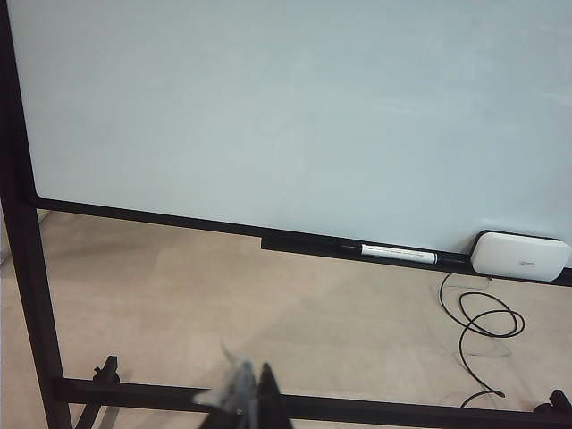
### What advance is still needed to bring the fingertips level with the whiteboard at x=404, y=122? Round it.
17in

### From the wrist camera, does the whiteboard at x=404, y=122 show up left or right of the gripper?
right

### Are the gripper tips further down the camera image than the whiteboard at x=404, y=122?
yes

